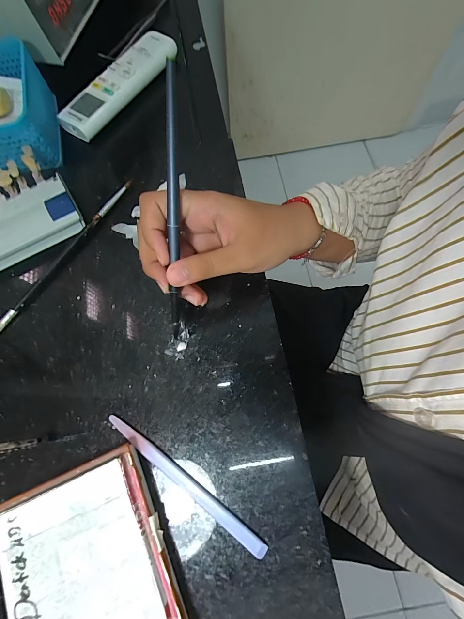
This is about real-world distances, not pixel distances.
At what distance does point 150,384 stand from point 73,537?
102 mm

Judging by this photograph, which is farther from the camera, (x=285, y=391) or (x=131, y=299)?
(x=131, y=299)

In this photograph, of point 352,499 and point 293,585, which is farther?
point 352,499

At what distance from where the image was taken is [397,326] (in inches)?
8.32

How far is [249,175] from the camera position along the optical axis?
1278 mm

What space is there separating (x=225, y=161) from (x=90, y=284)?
0.180 metres

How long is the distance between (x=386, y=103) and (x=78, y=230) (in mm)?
1363

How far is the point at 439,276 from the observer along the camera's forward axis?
0.603ft

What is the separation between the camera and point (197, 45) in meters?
0.373

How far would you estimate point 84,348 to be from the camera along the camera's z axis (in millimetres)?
235

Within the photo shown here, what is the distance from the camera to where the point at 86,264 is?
259mm

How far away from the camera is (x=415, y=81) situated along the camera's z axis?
1.056 metres

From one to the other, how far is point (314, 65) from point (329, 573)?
114.7cm

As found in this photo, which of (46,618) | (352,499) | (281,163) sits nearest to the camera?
(46,618)

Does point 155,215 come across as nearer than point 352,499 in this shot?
Yes

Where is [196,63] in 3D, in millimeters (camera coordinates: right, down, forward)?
(-46, -319, 368)

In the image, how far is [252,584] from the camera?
18.3 centimetres

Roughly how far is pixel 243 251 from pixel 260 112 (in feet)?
3.655

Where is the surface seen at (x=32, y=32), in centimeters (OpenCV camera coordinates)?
(-21.3, -29.6, 30.3)

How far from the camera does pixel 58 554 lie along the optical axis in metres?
0.174

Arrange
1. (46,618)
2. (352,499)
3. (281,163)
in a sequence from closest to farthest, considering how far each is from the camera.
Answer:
(46,618) → (352,499) → (281,163)

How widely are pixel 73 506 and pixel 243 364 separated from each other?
0.146 metres

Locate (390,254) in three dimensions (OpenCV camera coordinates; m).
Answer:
(0.126, -0.044, 0.227)
